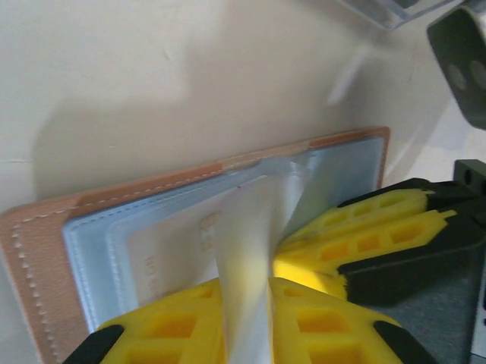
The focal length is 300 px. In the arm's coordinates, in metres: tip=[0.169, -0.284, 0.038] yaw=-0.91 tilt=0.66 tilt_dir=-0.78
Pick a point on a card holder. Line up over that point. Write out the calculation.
Card holder: at (136, 227)
Where the gripper would land: (219, 267)
Gap right in the picture: about -0.025 m
Gap up in the picture: about 0.026 m
Picture right, in the arm's axes = (cos(yaw), sin(yaw)) = (cos(-0.91), sin(-0.91)) = (0.614, -0.790)
Picture up, in the arm's axes = (-sin(yaw), cos(yaw)) = (0.790, 0.614)
Move = gap right * picture right + gap up * picture up = -0.025 * (0.614, -0.790) + 0.026 * (0.790, 0.614) = (0.005, 0.036) m
New position = tip + move = (0.169, -0.284) + (0.005, 0.036) = (0.174, -0.248) m
Distance to move = sqrt(0.005^2 + 0.036^2) = 0.036 m
Lined up to begin with (within 0.02 m)? 0.036 >= 0.02, so no
